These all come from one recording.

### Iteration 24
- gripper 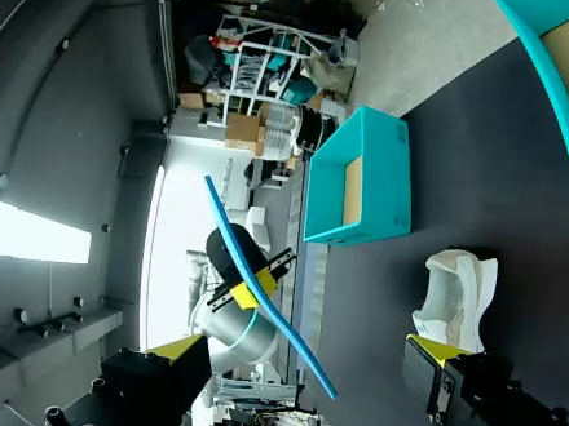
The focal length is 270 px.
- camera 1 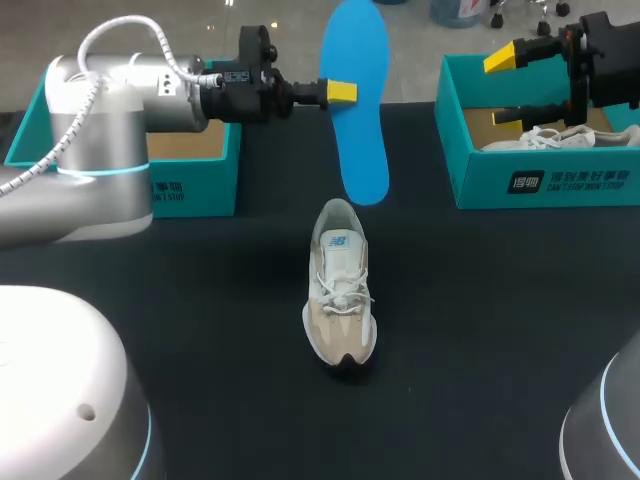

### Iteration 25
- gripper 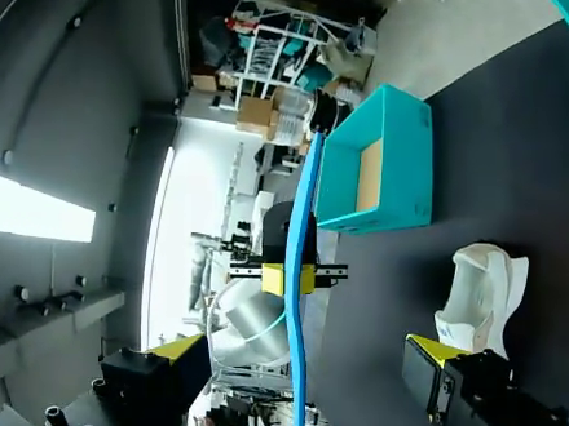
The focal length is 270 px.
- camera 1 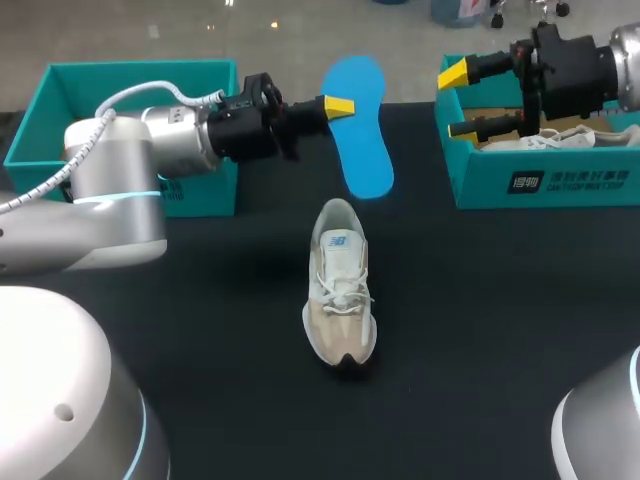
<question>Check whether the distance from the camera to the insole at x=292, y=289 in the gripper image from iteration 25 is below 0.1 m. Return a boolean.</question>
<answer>false</answer>

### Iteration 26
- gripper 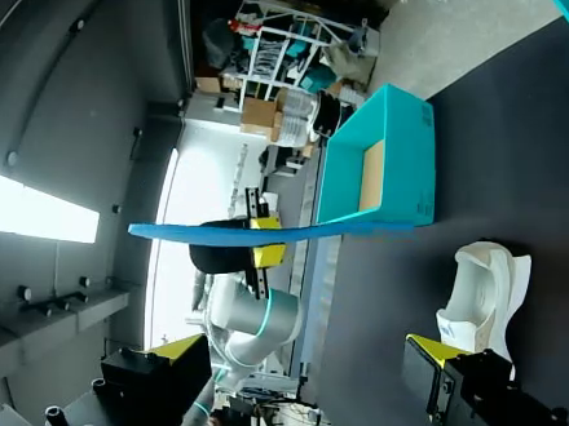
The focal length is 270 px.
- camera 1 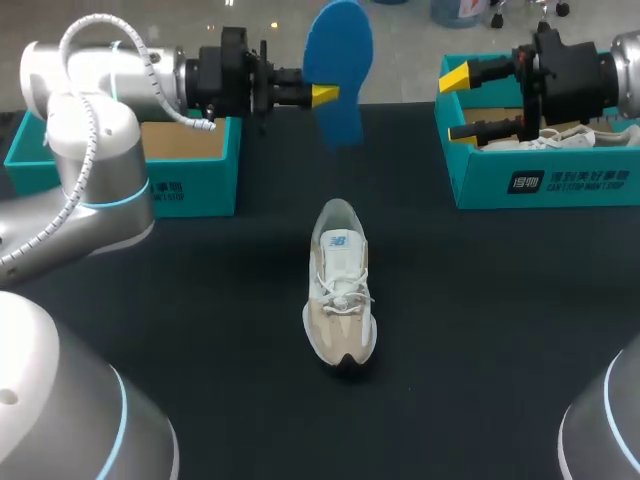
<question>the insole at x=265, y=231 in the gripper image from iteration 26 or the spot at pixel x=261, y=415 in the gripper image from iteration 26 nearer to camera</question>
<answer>insole at x=265, y=231 in the gripper image from iteration 26</answer>
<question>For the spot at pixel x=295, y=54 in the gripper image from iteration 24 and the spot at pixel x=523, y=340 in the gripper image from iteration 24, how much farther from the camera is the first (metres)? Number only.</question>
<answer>2.79</answer>
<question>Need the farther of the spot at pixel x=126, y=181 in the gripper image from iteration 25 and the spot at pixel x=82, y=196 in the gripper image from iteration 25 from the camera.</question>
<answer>spot at pixel x=126, y=181 in the gripper image from iteration 25</answer>
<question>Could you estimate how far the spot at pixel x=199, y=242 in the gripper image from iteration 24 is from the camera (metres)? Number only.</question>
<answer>4.75</answer>
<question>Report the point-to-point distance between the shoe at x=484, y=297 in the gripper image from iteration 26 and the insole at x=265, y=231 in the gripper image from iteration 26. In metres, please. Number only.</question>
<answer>0.34</answer>
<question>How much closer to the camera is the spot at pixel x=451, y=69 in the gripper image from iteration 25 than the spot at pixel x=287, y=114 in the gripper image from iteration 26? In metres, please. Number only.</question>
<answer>1.39</answer>
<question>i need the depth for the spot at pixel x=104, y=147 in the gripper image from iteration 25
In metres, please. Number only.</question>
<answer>3.55</answer>
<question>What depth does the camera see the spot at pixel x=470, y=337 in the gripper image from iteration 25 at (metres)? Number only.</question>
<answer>0.24</answer>
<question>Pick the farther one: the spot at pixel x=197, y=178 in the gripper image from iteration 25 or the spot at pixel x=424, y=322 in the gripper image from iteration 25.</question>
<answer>spot at pixel x=197, y=178 in the gripper image from iteration 25</answer>
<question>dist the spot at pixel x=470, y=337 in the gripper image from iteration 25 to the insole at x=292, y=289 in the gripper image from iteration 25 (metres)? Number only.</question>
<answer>0.23</answer>
